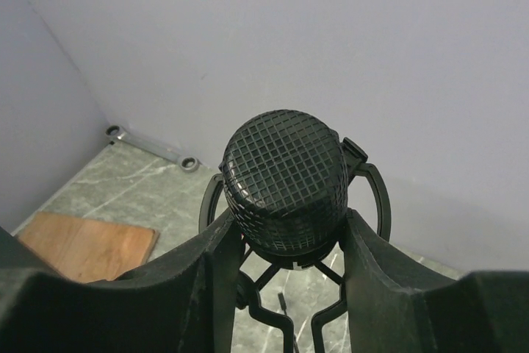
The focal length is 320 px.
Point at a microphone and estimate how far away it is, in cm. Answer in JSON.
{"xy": [283, 168], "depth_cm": 10.7}
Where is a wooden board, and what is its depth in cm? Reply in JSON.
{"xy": [93, 249], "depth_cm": 50.0}
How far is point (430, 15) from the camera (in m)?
0.241
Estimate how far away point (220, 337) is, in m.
0.097
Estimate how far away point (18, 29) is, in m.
0.485
